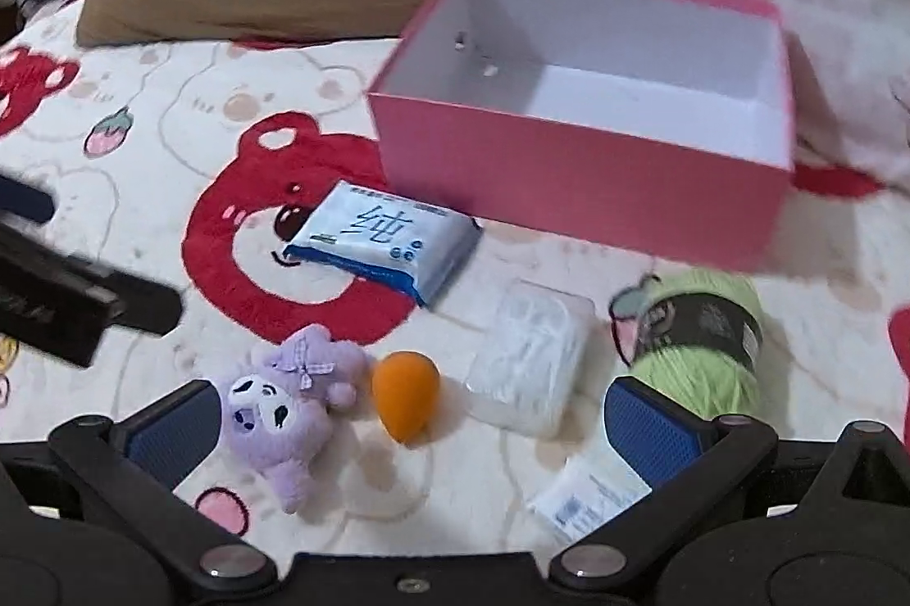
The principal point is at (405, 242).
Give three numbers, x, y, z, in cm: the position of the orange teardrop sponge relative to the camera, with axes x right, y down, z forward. (-0.3, 7.5, 34.1)
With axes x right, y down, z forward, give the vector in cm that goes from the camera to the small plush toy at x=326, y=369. (-4.9, 7.1, 35.3)
